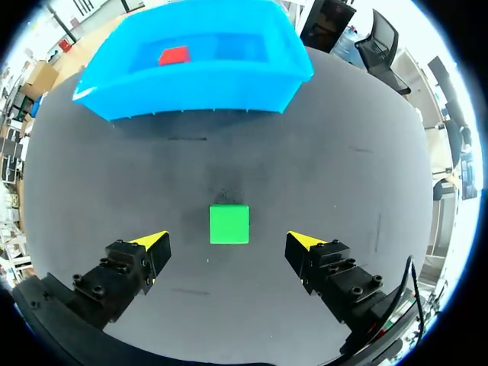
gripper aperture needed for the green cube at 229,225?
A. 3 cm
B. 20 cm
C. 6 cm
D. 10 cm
A
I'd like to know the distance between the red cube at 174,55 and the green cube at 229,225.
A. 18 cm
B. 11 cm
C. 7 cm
A
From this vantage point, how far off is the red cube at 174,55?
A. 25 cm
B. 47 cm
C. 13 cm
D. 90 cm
C
